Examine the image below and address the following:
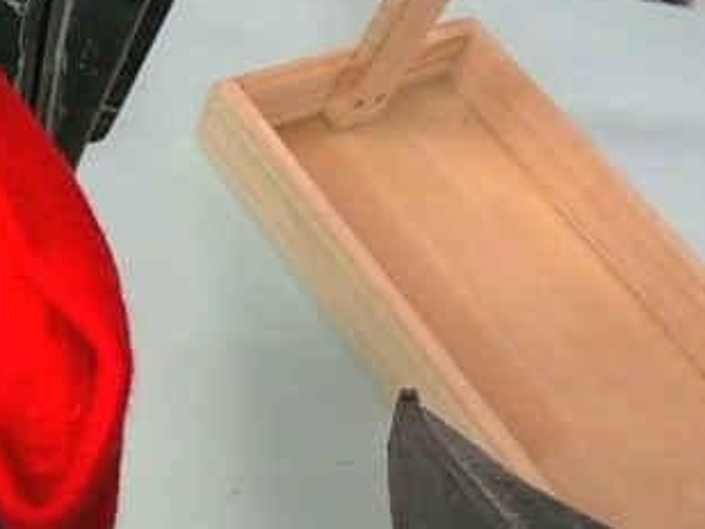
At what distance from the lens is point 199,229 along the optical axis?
61.3cm

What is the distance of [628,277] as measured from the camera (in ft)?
2.326

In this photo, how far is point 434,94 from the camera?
30.13 inches

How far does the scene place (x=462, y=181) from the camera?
718 millimetres

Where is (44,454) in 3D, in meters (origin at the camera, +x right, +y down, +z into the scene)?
(-0.036, 0.022, 0.110)

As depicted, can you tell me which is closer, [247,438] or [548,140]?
[247,438]

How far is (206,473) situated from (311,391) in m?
0.086

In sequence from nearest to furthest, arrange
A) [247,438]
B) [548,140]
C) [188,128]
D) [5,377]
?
[5,377] → [247,438] → [188,128] → [548,140]

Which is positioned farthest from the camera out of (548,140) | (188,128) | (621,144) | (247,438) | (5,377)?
(621,144)

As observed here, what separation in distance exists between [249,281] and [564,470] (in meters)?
0.218

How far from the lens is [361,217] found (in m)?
0.661

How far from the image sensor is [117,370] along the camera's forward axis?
10.9 centimetres

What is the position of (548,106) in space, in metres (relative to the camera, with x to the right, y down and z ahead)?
(0.135, -0.111, 0.726)

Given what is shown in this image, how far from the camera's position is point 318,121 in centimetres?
70.0

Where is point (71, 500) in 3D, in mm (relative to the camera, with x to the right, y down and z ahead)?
(-32, 27, 107)

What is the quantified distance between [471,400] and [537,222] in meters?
0.214

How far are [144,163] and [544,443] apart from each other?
0.303 meters

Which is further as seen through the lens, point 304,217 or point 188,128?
point 188,128

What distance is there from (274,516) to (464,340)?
18.0cm

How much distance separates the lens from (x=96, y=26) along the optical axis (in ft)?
0.593

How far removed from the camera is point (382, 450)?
0.565m

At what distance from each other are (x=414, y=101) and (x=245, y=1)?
0.495 feet

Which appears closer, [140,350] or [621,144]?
[140,350]
